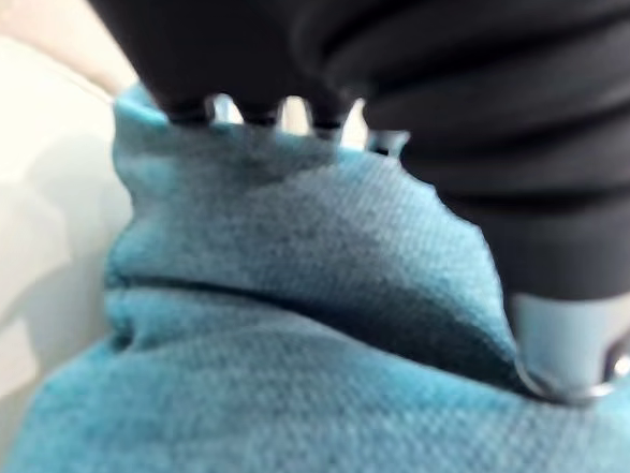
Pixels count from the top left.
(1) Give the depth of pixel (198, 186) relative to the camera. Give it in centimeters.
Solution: 11.5 centimeters, roughly.
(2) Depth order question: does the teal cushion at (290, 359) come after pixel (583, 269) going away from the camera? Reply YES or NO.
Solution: YES
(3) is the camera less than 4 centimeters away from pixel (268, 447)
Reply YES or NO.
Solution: NO
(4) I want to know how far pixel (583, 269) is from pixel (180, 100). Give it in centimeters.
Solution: About 9.0 centimeters, straight-line.
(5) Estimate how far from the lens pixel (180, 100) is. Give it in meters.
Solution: It's 0.079 meters away.
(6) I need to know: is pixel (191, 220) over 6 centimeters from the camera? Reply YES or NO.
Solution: YES
